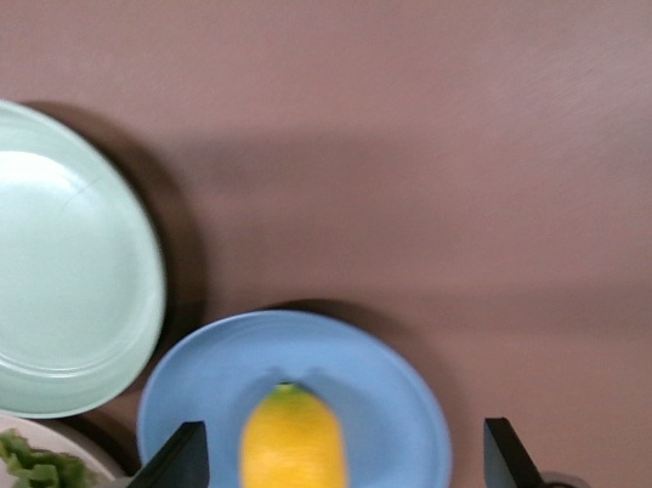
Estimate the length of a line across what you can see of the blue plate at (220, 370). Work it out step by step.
Physical size ≈ 19.2 cm
Edges: (139, 427), (446, 427)
Size in the image = 446 − 139 = 307 px
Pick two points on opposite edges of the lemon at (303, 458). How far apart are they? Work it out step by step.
Physical size ≈ 6.0 cm
Edges: (241, 458), (345, 458)
Size in the image = 345 − 241 = 104 px
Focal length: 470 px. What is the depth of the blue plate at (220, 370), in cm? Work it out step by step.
Depth = focal length × physical size / size in the image = 470 × 19.2 / 307 = 29.4 cm
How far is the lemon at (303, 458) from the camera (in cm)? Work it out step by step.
Depth = focal length × physical size / size in the image = 470 × 6.0 / 104 = 27.1 cm
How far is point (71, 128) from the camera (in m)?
0.279
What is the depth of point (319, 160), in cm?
27.2
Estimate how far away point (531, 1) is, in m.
0.242
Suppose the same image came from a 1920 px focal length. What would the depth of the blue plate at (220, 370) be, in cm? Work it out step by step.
Depth = focal length × physical size / size in the image = 1920 × 19.2 / 307 = 120.1 cm
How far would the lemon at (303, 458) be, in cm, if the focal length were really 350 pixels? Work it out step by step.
Depth = focal length × physical size / size in the image = 350 × 6.0 / 104 = 20.2 cm
